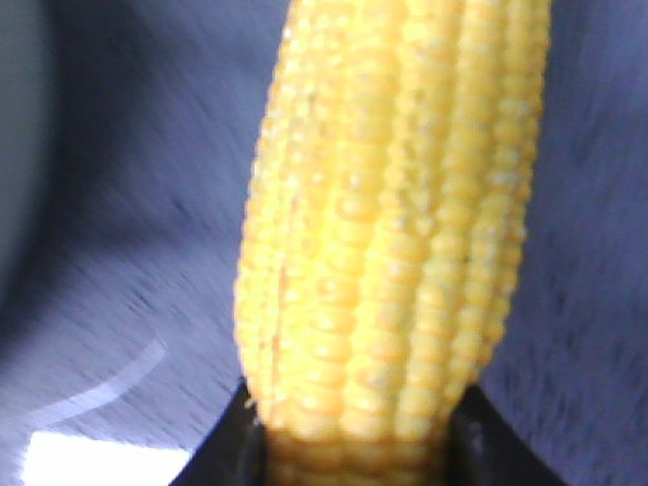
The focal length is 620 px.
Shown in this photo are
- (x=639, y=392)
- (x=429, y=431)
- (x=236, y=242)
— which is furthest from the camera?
(x=236, y=242)

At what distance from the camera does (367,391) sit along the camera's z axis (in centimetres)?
8.9

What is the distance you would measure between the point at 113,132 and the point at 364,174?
151 millimetres

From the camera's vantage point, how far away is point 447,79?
0.301 feet

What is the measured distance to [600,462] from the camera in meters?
0.177

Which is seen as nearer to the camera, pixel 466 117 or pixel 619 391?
pixel 466 117

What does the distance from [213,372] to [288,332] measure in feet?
0.378

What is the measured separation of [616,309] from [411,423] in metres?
0.118

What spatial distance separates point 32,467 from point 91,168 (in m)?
0.100

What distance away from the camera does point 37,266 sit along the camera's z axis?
215 mm

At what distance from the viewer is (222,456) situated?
0.283ft

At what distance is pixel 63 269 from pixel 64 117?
5.3 cm

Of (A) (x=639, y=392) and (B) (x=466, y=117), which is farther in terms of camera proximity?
(A) (x=639, y=392)

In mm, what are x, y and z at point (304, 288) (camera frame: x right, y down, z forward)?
(-3, 7, 92)

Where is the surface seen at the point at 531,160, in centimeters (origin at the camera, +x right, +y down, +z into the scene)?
(3.3, -1.3, 10.0)

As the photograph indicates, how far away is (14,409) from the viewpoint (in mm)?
210

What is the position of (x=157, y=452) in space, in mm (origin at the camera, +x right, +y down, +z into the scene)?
(-53, 66, 200)

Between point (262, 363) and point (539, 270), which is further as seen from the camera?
point (539, 270)

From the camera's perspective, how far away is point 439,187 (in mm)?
91

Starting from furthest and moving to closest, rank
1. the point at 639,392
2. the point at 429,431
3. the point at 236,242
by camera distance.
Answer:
the point at 236,242 → the point at 639,392 → the point at 429,431

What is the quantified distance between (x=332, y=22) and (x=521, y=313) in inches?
4.73

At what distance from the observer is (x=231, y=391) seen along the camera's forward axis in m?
0.199

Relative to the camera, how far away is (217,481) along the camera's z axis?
7.8cm
